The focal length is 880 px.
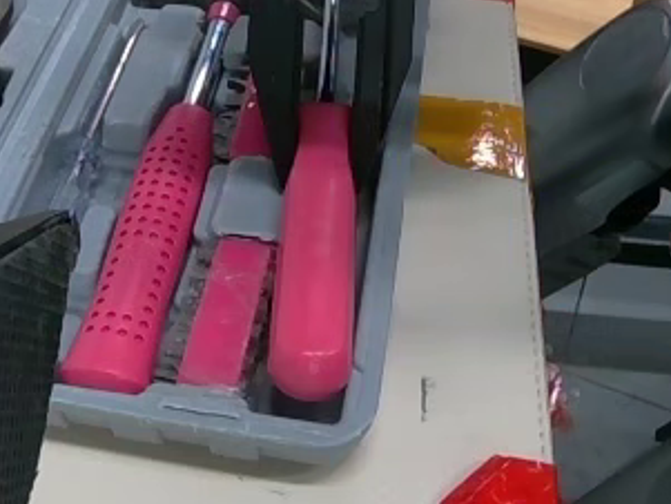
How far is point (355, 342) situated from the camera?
24.4cm

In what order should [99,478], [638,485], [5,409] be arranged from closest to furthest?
1. [5,409]
2. [99,478]
3. [638,485]

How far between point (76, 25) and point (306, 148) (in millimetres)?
107

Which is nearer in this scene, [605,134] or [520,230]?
[520,230]

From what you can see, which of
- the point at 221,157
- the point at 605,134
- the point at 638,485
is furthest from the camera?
the point at 605,134

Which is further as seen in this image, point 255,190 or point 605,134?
point 605,134

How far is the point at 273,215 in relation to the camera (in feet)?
0.853

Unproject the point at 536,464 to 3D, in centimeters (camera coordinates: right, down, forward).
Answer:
(5.2, 5.5, 23.9)

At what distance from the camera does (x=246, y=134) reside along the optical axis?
0.273 metres

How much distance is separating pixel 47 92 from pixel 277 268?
4.10 inches

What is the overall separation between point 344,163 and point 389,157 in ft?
0.059

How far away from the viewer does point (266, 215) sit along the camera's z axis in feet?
0.852

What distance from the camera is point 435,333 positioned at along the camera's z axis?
259mm

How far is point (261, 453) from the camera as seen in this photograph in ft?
0.765

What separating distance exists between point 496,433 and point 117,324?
0.347ft

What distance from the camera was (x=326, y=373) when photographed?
228mm

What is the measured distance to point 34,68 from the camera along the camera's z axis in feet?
0.954

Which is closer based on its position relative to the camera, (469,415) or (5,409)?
(5,409)

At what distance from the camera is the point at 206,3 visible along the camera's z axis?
318 mm

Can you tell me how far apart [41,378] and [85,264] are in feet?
0.563

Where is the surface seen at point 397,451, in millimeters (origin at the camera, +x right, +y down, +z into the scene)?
(16, 52, 239)

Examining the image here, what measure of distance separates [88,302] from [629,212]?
0.342 m

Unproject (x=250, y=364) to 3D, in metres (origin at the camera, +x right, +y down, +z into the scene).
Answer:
(-0.022, 0.029, 0.236)
